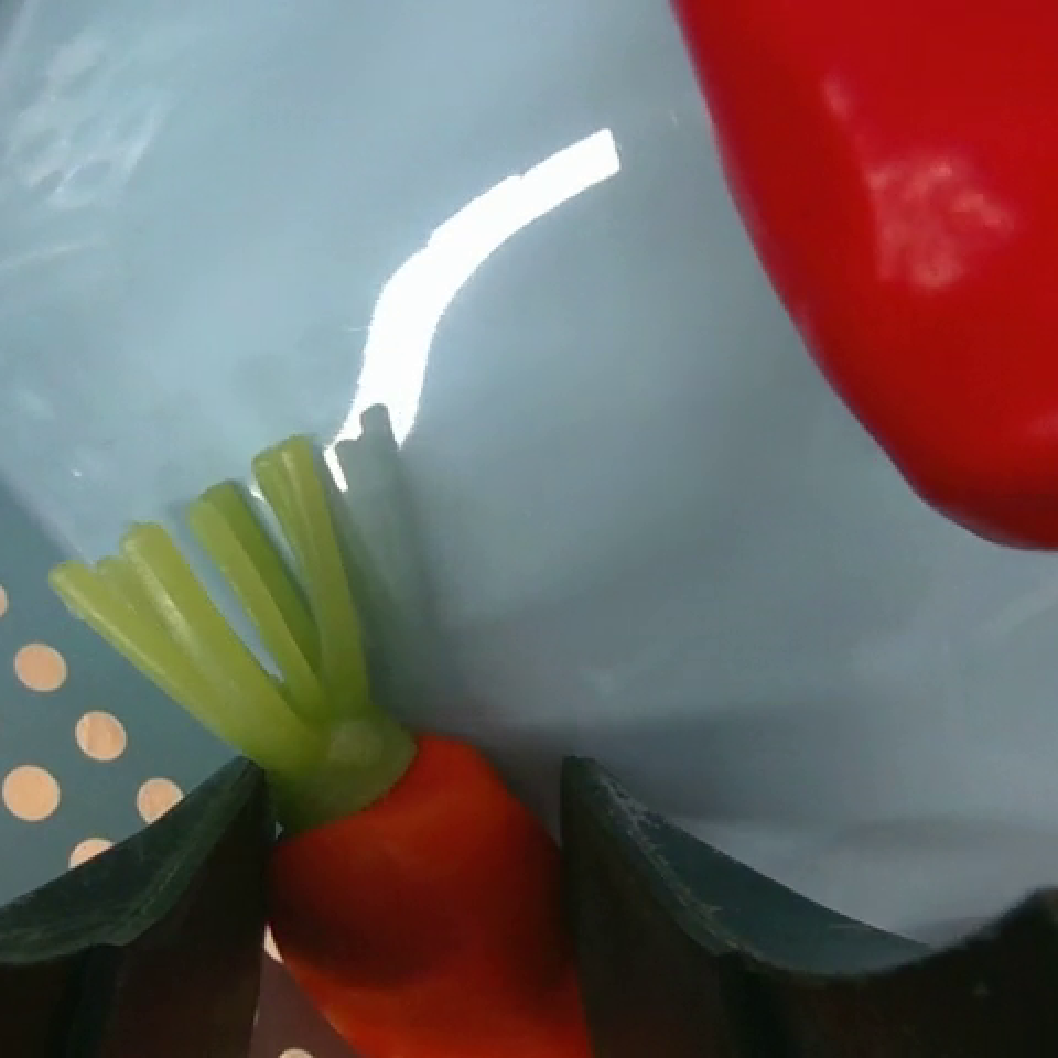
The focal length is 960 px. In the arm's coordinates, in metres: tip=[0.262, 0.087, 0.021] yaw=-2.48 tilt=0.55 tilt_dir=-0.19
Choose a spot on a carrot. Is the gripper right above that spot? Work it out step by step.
Carrot: at (415, 865)
Going straight down, the gripper lands at: (420, 776)
Gap right in the image ≈ 0.008 m
Gap up in the image ≈ 0.002 m
Image right, in the arm's axes = (cos(yaw), sin(yaw)) = (cos(-2.48), sin(-2.48)) = (-0.789, -0.614)
Image up, in the arm's axes = (-sin(yaw), cos(yaw)) = (0.614, -0.789)
Move = gap right × image right + gap up × image up = 0.008 × (-0.789, -0.614) + 0.002 × (0.614, -0.789) = (-0.005, -0.006) m
Goal = tip + move = (0.262, 0.087) + (-0.005, -0.006) = (0.257, 0.081) m
Distance to move = √((-0.005)² + (-0.006)²) = 0.008 m
Lined up (within 0.02 m)? 0.008 < 0.02, so yes
